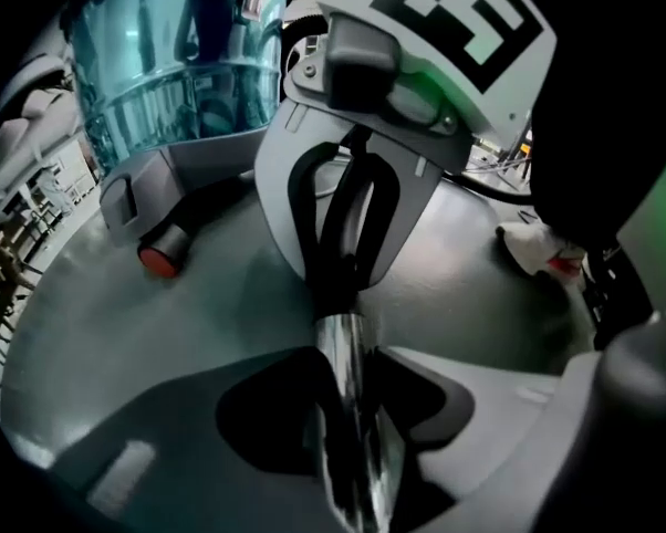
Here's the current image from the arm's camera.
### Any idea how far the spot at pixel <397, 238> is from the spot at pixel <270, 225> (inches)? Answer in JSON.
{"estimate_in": 3.0}

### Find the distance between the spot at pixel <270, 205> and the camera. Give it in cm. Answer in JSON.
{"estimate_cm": 8.5}

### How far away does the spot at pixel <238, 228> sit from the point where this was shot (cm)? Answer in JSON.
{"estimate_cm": 17.8}

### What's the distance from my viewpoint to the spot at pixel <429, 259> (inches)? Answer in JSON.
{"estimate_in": 6.9}

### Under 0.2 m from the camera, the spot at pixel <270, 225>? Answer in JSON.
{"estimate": true}

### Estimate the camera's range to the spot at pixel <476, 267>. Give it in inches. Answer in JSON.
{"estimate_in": 6.9}

